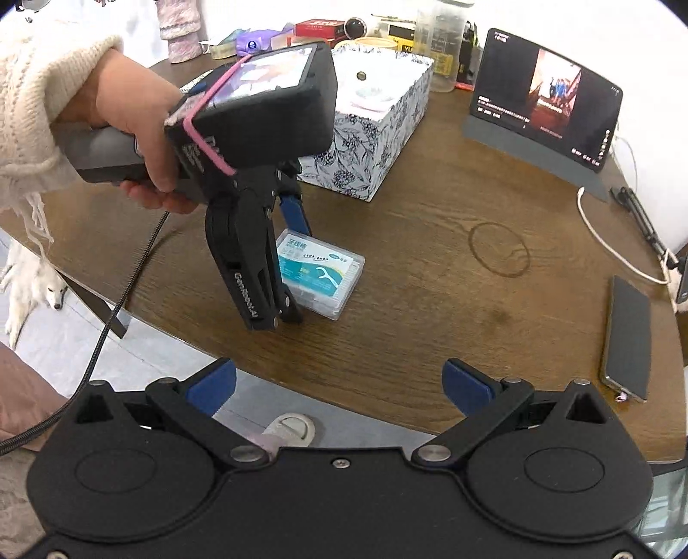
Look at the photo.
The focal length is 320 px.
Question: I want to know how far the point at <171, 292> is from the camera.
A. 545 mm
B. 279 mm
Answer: B.

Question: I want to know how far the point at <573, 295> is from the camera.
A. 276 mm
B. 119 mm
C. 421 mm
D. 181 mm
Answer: A.

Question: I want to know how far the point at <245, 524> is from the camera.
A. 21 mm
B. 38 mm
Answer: B.

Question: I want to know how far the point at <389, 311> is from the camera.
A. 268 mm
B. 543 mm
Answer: A.

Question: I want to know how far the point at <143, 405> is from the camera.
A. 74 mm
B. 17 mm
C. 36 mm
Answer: A.

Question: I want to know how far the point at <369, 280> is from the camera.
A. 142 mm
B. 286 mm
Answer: B.

